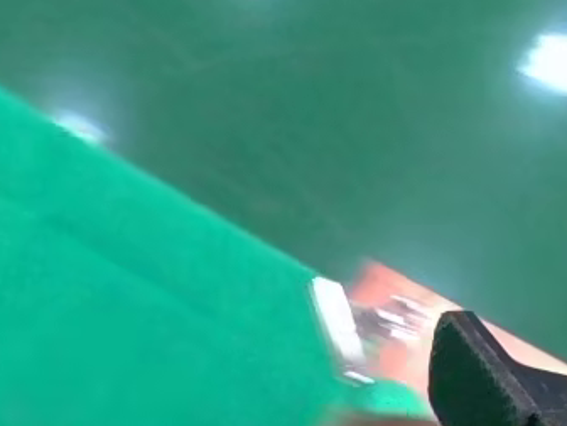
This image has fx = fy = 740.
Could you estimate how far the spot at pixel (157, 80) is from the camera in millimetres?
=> 612 mm
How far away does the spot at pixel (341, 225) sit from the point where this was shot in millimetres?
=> 564 mm
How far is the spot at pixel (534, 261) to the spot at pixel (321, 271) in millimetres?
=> 150 mm
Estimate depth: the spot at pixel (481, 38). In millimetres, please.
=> 645 mm
